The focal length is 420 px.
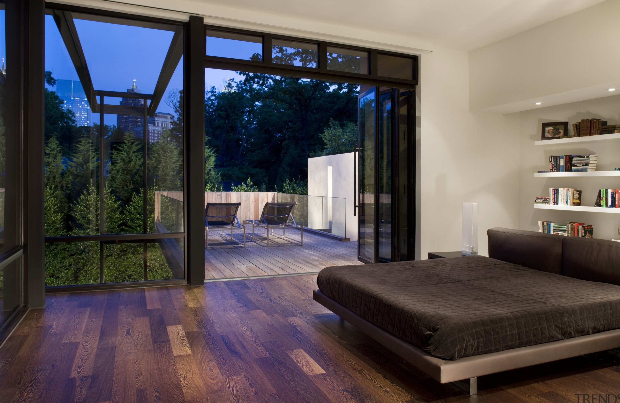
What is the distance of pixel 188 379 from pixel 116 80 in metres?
3.12

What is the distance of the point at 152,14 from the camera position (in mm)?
4064

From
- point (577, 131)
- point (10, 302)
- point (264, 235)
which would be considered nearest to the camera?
point (10, 302)

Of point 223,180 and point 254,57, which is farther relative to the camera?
point 223,180

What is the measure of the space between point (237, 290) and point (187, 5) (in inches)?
111

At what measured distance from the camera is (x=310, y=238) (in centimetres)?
834

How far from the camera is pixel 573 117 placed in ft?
16.3

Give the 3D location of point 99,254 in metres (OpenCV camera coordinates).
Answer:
(-2.05, 0.52, 4.08)

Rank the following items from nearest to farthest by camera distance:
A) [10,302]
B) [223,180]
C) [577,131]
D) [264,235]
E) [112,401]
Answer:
1. [112,401]
2. [10,302]
3. [577,131]
4. [264,235]
5. [223,180]

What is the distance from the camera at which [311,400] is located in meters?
2.01

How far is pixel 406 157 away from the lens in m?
5.35

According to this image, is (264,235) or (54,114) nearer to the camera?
(54,114)

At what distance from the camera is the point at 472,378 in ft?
6.79

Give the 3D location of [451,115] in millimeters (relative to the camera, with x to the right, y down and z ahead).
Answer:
(1817, -1109, 5380)

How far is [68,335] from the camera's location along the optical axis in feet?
9.35

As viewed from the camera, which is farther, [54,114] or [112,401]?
[54,114]

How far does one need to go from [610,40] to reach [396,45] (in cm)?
211

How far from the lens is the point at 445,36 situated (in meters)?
4.96

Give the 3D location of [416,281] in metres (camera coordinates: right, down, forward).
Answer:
(0.74, 0.56, 2.91)

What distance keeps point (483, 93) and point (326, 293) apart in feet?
11.7

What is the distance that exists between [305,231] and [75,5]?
619 centimetres

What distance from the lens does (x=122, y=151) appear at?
4.17 meters

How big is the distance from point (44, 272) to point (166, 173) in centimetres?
140
